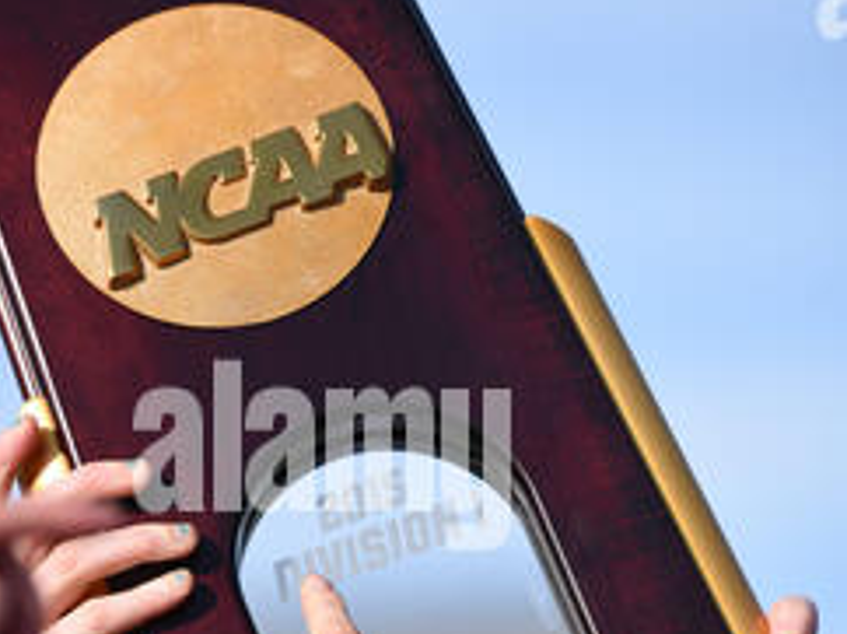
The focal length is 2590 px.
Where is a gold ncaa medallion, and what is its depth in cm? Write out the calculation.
Position in the image: (215, 166)
Edge pixels: (40, 173), (390, 159)
Span in pixels = sqrt((390 - 40)^2 + (173 - 159)^2) = 350 px
Real span: about 13.6 cm
Distance from the camera = focal length * real span / span in pixels = 2590 * 13.6 / 350 = 100.6 cm
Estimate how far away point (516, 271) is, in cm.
100.0
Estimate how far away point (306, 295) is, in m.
0.987
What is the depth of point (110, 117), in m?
1.011
